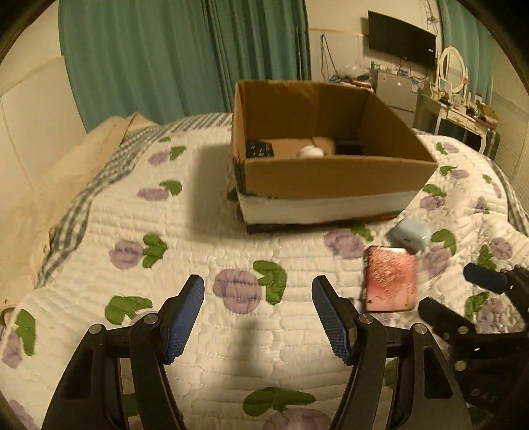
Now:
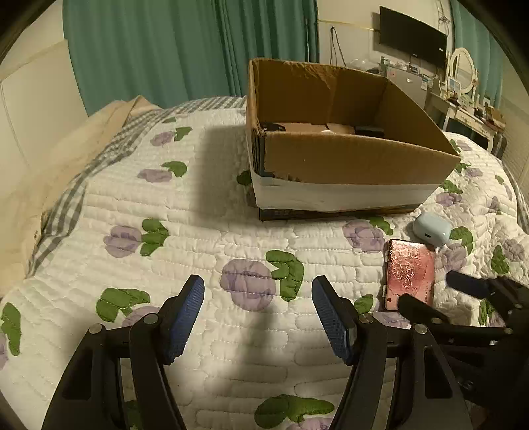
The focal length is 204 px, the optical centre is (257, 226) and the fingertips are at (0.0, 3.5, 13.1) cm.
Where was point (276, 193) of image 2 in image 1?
[259, 209]
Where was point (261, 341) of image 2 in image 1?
[249, 340]
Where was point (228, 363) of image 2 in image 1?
[220, 360]
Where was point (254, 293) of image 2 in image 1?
[242, 298]
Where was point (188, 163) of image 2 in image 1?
[183, 181]
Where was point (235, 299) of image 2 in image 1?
[227, 303]
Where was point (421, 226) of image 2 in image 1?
[400, 231]
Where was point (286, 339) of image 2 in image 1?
[272, 338]
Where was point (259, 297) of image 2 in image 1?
[247, 302]
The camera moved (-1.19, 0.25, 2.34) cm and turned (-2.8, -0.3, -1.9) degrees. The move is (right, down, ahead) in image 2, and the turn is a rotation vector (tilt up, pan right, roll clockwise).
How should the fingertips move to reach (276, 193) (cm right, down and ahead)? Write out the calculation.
Match in image 1: (259, 209)
Lens distortion: small
Corrected for the turn = (259, 209) rotated by (2.8, 0.3, 1.9) degrees = (261, 199)
Disparity in x = 261 − 276 = -15 px
Pixels from centre = 261 − 257 = 4 px
Depth = (focal length × move right − pixels from centre × move ahead) / disparity = (204 × (-1.19) − 4 × 2.34) / (-15) = (-242.76 − 9.36) / (-15) = -252.12 / (-15) = 16.8 cm
Right of the camera = (x − centre x) × depth / focal length = (276 − 257) × 16.8 / 204 = 1.6 cm
Down from the camera = (y − centre y) × depth / focal length = (193 − 226) × 16.8 / 204 = -2.7 cm
Offset = (right, down, depth) − fingertips = (1.6, -2.7, 16.8) − (0.0, 3.5, 13.1) = (1.6, -6.2, 3.7) cm
Between the fingers? no
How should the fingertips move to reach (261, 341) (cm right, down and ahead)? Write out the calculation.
Match in image 1: (249, 340)
Lens distortion: too large to triangulate
Estimated depth ≈ 13.9 cm
Right of the camera ≈ 0.3 cm
Down from the camera ≈ 8.9 cm
Offset = (right, down, depth) − fingertips = (0.3, 8.9, 13.9) − (0.0, 3.5, 13.1) = (0.3, 5.4, 0.8) cm
Between the fingers? no
